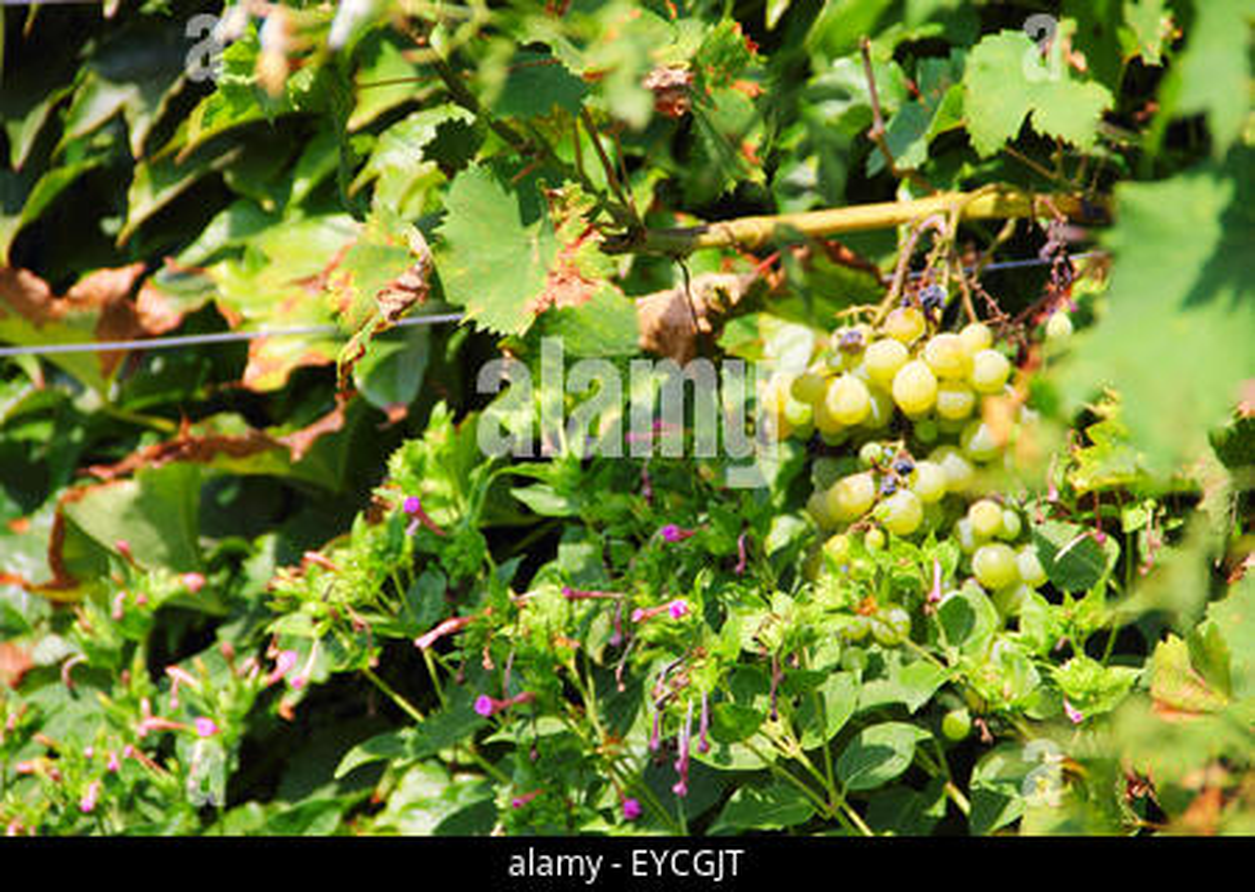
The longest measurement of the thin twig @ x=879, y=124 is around 7cm.
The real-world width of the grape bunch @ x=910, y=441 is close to 10cm.
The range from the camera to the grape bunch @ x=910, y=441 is 85cm.
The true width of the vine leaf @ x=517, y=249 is 7cm.
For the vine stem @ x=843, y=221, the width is 1cm.
